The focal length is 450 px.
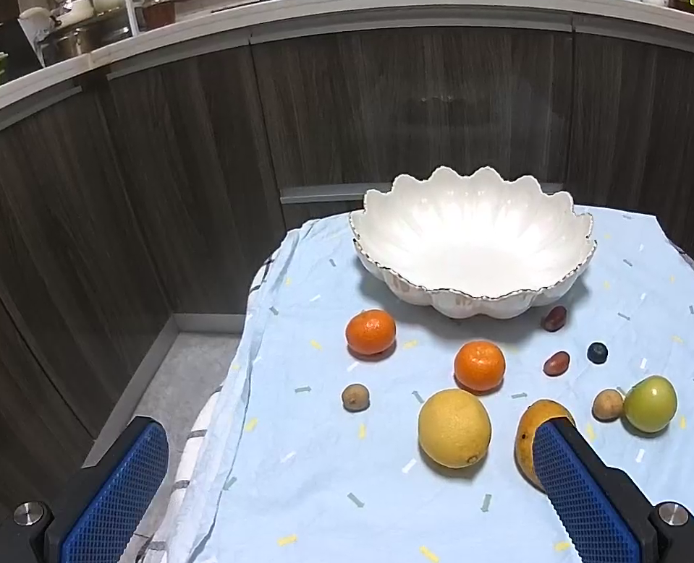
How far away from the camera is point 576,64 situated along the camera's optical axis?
0.656 metres

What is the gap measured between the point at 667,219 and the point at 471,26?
1.932 feet

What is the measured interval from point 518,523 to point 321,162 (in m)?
0.741

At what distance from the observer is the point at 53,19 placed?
39.86 inches

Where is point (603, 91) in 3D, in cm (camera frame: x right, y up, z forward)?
(47.4, 35.7, 67.2)

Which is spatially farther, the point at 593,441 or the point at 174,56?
the point at 174,56

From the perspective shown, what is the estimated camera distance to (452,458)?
0.288 metres

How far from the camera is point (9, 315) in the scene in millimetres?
607

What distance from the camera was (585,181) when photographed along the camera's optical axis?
785 mm

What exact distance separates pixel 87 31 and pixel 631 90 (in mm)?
1480

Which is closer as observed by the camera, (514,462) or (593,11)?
(514,462)

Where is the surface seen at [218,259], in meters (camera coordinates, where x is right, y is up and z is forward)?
(-0.307, 0.055, 1.039)

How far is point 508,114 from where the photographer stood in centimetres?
74.1

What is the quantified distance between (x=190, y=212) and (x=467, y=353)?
78.7 cm

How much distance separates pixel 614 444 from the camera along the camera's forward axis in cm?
29.9

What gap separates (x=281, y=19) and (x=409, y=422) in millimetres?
703

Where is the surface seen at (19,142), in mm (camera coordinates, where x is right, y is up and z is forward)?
(-583, 252, 608)

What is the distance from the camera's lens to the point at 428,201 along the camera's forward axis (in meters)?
0.593

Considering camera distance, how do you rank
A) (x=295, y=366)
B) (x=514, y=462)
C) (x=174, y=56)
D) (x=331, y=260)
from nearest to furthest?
1. (x=514, y=462)
2. (x=295, y=366)
3. (x=331, y=260)
4. (x=174, y=56)

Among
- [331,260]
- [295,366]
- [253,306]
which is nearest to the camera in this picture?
[295,366]

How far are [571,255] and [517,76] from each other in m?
0.409

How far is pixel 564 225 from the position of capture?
0.505 meters

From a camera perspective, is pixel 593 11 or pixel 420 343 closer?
pixel 420 343
